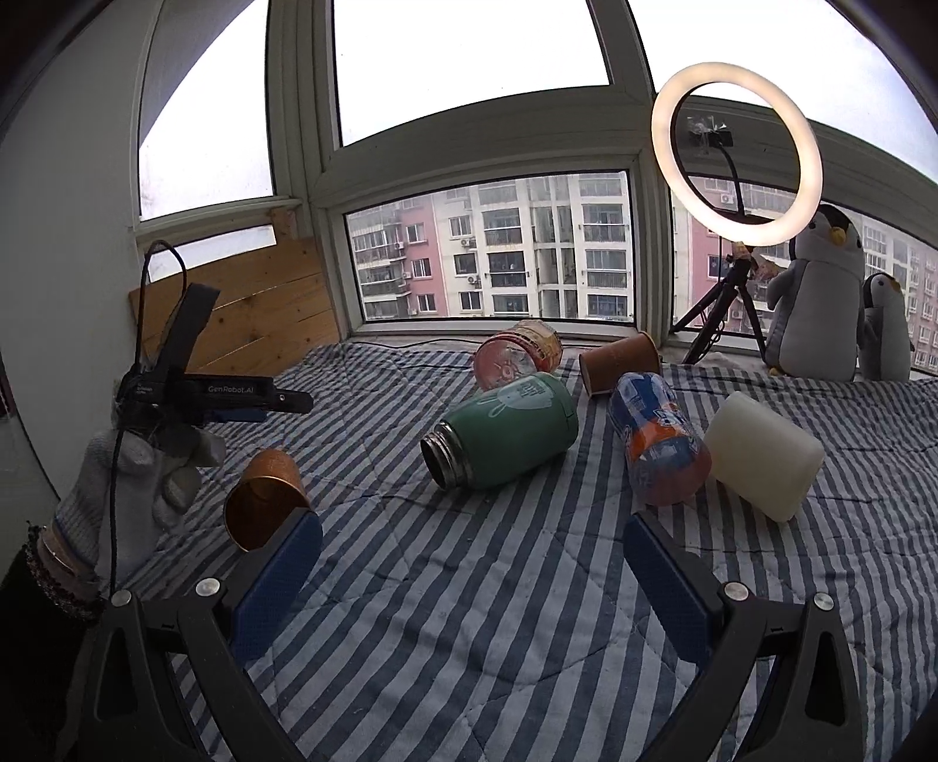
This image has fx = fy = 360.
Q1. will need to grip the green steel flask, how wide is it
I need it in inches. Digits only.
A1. 2.9

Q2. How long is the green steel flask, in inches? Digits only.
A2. 5.2

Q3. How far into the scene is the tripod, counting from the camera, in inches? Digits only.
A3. 15.8

